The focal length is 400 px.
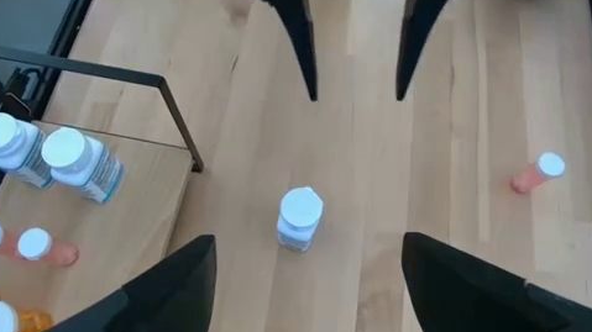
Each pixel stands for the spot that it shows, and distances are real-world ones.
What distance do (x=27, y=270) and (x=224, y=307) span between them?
0.202 meters

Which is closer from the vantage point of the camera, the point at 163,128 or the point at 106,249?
the point at 106,249

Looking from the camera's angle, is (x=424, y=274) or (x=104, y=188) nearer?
(x=424, y=274)

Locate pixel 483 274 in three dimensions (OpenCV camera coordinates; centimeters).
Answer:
(3.7, 2.2, 8.0)

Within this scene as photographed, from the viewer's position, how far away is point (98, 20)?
572 millimetres

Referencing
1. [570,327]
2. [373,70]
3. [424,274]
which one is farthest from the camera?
[373,70]

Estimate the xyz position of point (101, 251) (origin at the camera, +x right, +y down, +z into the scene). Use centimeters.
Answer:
(-19.8, 8.7, 39.4)

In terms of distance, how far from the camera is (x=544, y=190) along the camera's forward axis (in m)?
0.484

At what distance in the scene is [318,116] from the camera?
0.516 meters

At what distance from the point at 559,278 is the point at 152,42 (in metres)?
0.581

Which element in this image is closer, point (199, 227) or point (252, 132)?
point (199, 227)

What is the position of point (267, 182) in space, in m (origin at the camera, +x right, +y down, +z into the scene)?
(-0.035, 0.019, 0.479)

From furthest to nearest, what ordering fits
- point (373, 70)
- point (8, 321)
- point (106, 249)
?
point (373, 70) → point (106, 249) → point (8, 321)

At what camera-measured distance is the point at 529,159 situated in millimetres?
499

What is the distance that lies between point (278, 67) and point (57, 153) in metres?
0.300

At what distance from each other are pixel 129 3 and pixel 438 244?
61.9cm

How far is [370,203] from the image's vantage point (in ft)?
1.548

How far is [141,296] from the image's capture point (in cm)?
6.7

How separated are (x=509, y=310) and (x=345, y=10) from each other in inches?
22.75

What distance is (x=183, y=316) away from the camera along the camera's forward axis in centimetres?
7.5

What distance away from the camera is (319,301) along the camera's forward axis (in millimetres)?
425

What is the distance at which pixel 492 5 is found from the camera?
59.6cm

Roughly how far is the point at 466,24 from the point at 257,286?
18.08 inches
